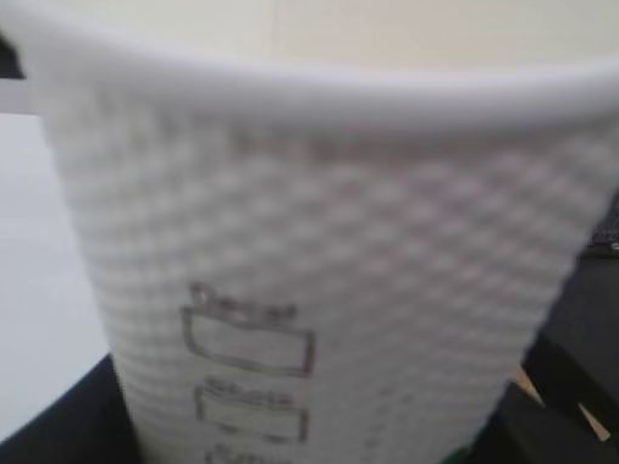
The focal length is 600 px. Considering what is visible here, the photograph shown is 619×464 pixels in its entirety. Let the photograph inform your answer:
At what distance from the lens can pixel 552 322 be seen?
0.396m

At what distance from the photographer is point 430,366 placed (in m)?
0.071

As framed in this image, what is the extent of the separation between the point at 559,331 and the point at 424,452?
34.1cm

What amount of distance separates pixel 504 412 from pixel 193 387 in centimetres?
4.7

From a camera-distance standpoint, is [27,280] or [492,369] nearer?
[492,369]

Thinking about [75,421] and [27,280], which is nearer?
[75,421]

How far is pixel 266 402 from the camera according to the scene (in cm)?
7.1

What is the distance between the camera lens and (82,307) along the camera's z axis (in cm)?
38.1

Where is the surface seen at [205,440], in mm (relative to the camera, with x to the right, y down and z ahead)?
(-14, 27, 79)

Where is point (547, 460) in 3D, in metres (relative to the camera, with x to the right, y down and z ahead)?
(0.030, 0.029, 0.078)

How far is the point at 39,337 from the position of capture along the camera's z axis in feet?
1.171

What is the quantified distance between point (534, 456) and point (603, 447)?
11 mm

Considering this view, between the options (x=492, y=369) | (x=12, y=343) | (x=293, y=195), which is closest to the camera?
(x=293, y=195)

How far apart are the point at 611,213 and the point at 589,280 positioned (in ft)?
0.161

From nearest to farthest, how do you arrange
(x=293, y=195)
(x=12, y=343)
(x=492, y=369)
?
(x=293, y=195) < (x=492, y=369) < (x=12, y=343)

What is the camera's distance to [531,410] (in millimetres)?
91

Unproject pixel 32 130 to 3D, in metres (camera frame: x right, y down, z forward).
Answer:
(-0.273, -0.100, 0.582)

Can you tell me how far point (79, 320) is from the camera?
1.216ft

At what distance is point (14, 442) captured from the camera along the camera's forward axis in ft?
0.265

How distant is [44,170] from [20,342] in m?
0.213

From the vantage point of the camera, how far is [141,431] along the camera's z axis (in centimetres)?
9.2

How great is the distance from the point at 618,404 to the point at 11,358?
0.346m
